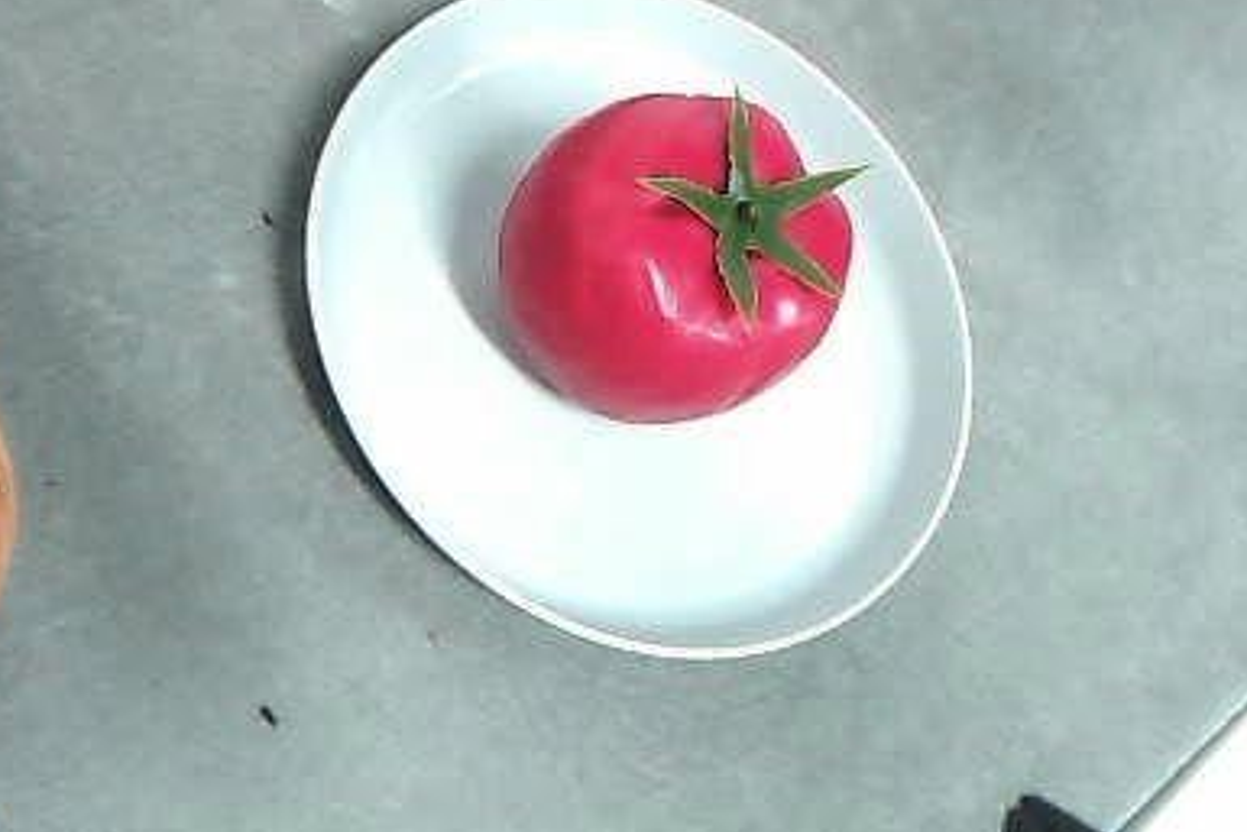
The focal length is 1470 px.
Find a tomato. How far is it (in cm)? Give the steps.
Location: (678, 257)
Opposite edges: (499, 249), (845, 267)
Apparent span = sqrt((845 - 499)^2 + (267 - 249)^2) = 346 px
Real span ≈ 8.1 cm
Distance from the camera = focal length * real span / apparent span = 1470 * 8.1 / 346 = 34.4 cm
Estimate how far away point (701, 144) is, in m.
0.334
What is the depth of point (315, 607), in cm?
34.1
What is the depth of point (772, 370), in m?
0.344
